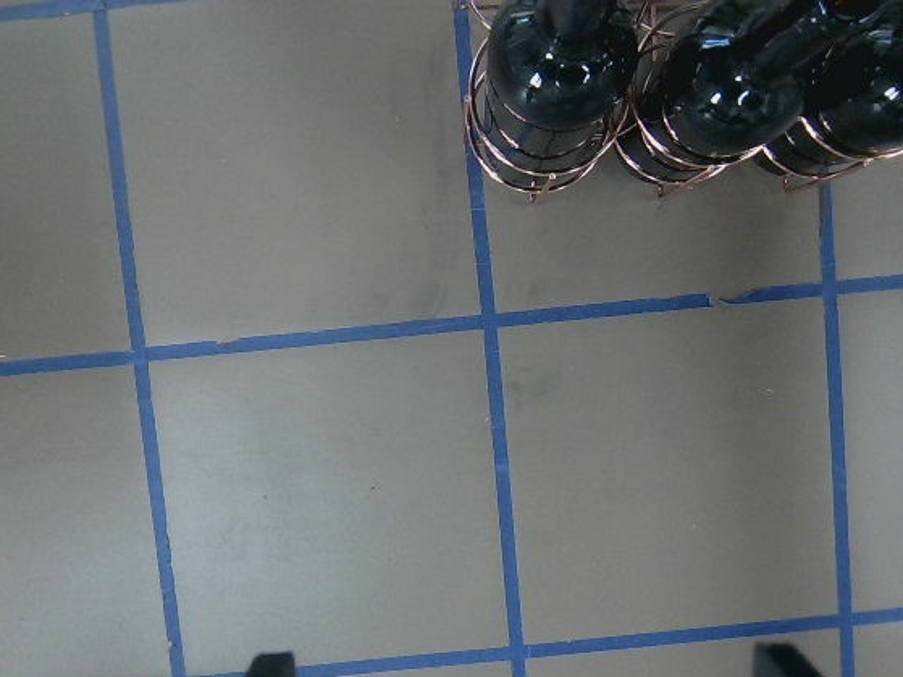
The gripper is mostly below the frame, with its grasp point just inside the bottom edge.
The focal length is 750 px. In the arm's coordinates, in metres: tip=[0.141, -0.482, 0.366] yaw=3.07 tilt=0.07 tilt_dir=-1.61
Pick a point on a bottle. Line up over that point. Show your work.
Bottle: pixel (559, 55)
Where the gripper would land: (484, 455)
Offset right in the image ≈ 0.033 m
Offset up in the image ≈ 0.199 m
Image right, in the arm's axes = (cos(yaw), sin(yaw)) = (cos(3.07), sin(3.07)) = (-0.997, 0.072)
Image up, in the arm's axes = (-sin(yaw), cos(yaw)) = (-0.072, -0.997)
Move = offset right × image right + offset up × image up = 0.033 × (-0.997, 0.072) + 0.199 × (-0.072, -0.997) = (-0.047, -0.196) m
New position = tip + move = (0.141, -0.482) + (-0.047, -0.196) = (0.094, -0.678) m
Length of the move = √((-0.047)² + (-0.196)²) = 0.202 m
Lined up already (within 0.02 m)? 0.202 ≥ 0.02, so no
